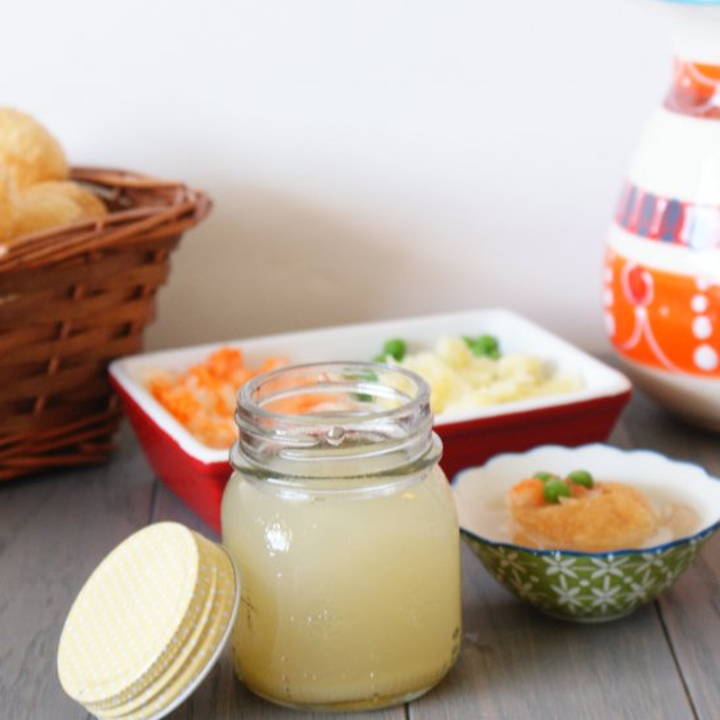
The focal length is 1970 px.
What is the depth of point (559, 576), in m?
0.66
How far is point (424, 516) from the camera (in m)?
0.63
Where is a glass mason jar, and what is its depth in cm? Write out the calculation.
Pixel: (342, 538)
Opposite edges: (329, 363), (352, 708)
Span in the image = √((352 − 329)² + (708 − 363)²) = 346 px
Real span ≈ 11.0 cm
Depth = focal length × real span ÷ span in the image = 1970 × 11.0 ÷ 346 = 62.6 cm
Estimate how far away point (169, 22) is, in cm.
88.8
